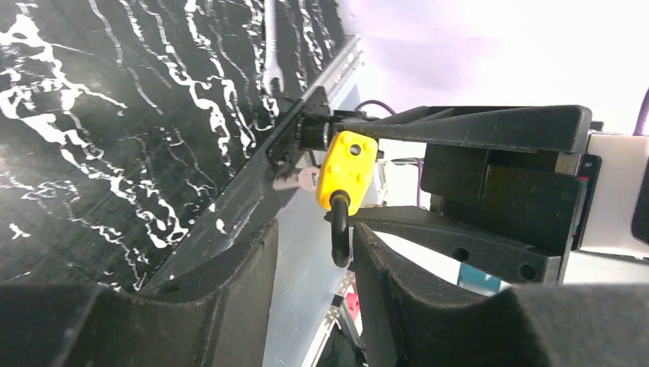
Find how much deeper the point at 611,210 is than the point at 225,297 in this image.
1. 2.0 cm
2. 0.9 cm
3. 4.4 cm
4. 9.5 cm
4
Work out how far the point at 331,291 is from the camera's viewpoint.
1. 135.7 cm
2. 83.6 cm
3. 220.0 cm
2
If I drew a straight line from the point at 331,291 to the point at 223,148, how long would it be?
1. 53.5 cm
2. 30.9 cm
1
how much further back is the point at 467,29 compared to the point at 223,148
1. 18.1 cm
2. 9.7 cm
1
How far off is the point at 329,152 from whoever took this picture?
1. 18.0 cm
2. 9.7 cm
1
